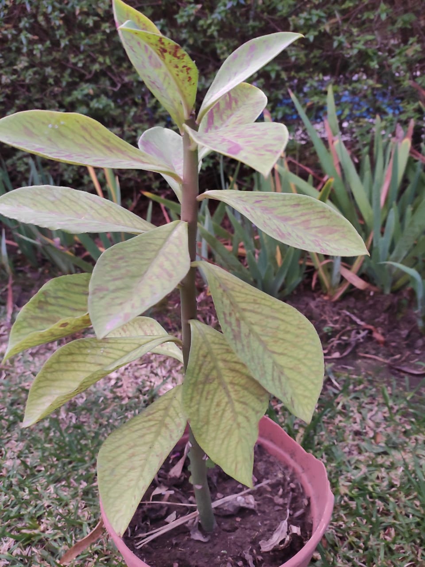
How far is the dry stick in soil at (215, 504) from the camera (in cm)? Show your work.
Edges: (135, 543), (271, 480)
Actual span ≈ 25.1 cm
Span in the image = sqrt((271 - 135)^2 + (543 - 480)^2) = 150 px
Focal length ≈ 420 px
Distance from the camera = focal length * actual span / span in the image = 420 * 25.1 / 150 = 70.3 cm
